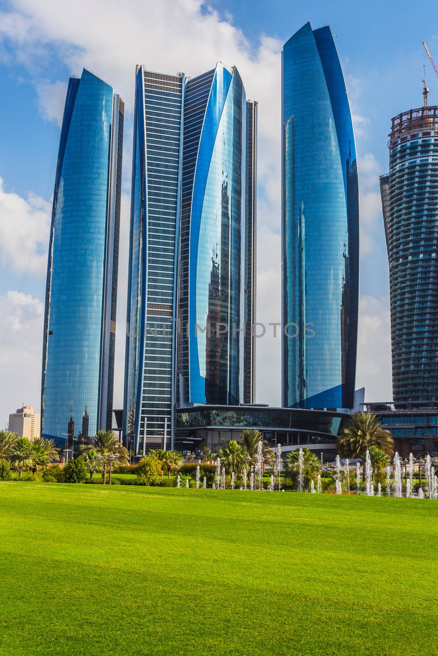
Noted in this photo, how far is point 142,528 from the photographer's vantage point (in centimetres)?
3169

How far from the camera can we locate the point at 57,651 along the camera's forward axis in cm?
1481

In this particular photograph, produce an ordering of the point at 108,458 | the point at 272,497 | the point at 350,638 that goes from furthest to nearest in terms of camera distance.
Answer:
the point at 108,458 → the point at 272,497 → the point at 350,638

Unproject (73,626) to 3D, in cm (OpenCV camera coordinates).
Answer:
(-381, 784, 1625)

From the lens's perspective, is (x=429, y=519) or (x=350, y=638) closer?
(x=350, y=638)

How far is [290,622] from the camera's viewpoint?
16734mm

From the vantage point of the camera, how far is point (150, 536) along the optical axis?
94.5 ft

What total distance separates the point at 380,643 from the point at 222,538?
14345 mm

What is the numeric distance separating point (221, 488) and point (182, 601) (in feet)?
178

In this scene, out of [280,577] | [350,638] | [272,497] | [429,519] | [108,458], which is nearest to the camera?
[350,638]

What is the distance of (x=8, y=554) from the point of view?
24.3 meters

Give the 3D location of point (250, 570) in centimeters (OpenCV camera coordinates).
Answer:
(113, 870, 2217)

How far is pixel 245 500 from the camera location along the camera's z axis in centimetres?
4875

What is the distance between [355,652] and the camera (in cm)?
1492

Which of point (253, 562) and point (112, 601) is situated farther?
point (253, 562)

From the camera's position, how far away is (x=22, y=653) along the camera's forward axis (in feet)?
48.0

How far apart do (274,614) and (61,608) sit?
19.8 feet

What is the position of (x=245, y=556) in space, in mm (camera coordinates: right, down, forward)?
(1061, 9113, 24625)

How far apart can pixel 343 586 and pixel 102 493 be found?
34.3m

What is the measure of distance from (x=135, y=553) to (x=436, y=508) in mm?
27409

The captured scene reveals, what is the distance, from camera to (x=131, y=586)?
19.8 meters

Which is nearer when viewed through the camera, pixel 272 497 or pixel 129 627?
pixel 129 627

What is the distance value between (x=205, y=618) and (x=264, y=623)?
1.61 metres
